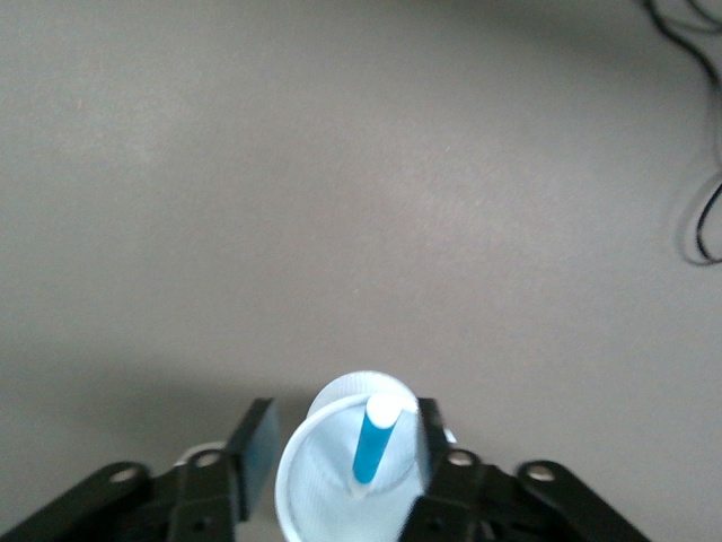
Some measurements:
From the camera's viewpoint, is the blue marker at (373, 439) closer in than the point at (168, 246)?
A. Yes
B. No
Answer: A
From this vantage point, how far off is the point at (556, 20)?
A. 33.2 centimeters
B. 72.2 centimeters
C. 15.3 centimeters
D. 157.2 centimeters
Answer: A
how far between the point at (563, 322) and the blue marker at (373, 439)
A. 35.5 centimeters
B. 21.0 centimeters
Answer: B
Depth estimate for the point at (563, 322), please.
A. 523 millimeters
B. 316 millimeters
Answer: B
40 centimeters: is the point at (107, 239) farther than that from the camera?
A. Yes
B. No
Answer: B
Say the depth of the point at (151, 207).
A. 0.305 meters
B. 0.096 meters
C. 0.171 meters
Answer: A
